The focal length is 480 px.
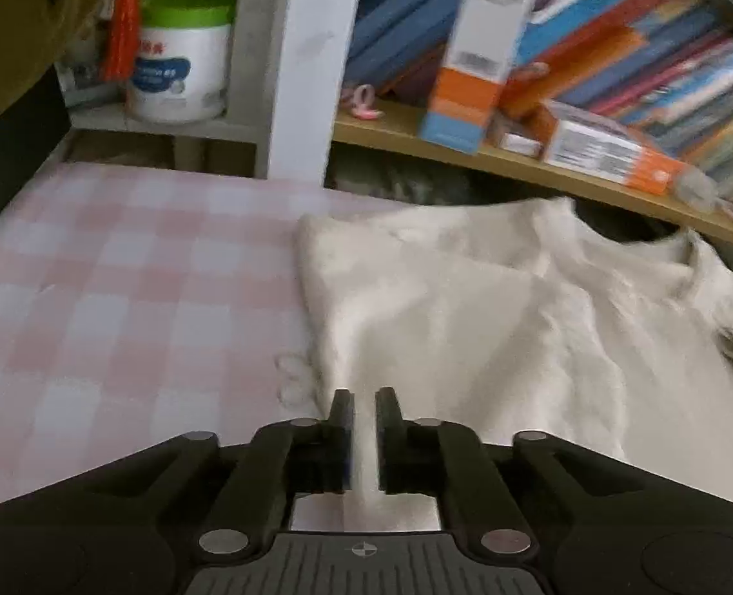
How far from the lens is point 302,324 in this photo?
23.5cm

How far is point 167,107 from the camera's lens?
1.130 ft

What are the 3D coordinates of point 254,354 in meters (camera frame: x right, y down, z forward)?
(-0.051, 0.026, 0.216)

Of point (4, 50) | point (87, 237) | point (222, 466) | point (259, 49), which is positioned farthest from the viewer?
point (259, 49)

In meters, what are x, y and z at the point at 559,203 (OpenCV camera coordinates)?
(0.145, -0.070, 0.338)

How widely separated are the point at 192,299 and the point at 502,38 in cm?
24.9

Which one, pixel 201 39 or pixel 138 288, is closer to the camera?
pixel 138 288

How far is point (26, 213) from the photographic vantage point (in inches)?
9.78

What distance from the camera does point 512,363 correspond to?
242 millimetres

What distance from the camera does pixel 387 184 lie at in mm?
363

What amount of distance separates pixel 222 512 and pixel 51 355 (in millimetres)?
170

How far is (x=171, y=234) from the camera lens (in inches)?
10.37

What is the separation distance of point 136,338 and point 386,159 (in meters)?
0.246

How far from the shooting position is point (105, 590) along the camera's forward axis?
4.6 cm

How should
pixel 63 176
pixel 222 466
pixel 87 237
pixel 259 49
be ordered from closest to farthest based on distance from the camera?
pixel 222 466 → pixel 87 237 → pixel 63 176 → pixel 259 49

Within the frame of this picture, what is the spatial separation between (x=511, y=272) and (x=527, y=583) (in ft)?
0.852

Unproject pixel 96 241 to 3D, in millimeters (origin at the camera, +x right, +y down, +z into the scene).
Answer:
(-156, -32, 246)

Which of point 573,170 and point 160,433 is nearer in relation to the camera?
point 160,433

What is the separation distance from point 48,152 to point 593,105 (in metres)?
0.451

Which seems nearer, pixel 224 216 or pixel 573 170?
pixel 224 216

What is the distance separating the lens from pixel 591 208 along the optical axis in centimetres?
39.4

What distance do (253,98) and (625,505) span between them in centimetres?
37.6

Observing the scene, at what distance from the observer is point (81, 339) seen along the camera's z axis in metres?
0.197
